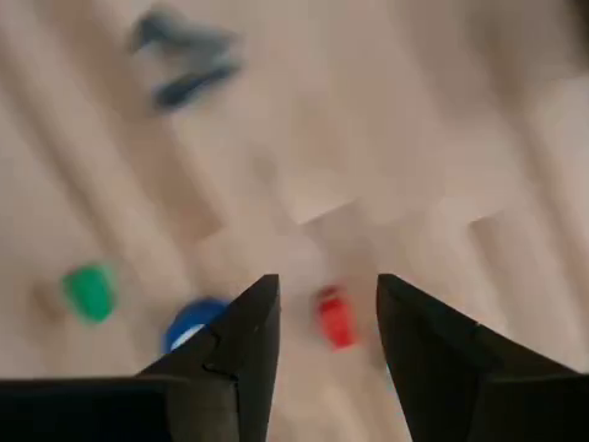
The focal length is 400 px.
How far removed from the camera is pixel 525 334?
0.26 meters

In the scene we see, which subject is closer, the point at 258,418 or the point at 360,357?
the point at 258,418

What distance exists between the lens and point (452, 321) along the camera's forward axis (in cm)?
7.6

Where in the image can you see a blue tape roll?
(190, 325)

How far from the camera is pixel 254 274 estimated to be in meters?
0.27

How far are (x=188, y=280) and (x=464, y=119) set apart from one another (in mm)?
203

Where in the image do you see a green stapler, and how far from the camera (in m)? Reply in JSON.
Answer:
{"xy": [88, 291], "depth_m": 0.267}

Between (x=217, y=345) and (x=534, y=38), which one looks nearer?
(x=217, y=345)

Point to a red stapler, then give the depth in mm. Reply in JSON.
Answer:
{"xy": [333, 316], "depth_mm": 251}

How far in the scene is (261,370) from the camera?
7.7 centimetres

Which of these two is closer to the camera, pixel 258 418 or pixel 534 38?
pixel 258 418

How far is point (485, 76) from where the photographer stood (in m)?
0.22

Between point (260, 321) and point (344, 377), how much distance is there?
0.23m

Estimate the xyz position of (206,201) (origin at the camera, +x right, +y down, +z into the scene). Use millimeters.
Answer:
(-57, -12, 256)

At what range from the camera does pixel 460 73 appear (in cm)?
22.2

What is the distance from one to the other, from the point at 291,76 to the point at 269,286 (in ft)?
0.55

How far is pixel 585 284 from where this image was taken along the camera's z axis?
0.25 m

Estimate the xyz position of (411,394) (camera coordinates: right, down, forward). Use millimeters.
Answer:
(24, 36, 82)

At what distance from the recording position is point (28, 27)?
0.769 ft

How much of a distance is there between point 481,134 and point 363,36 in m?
0.09
